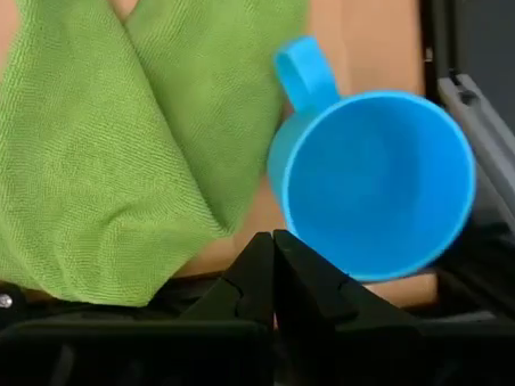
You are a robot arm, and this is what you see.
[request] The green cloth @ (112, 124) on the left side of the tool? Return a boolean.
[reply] true
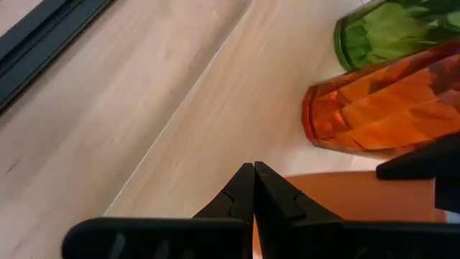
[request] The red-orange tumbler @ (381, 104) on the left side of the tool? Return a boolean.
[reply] false
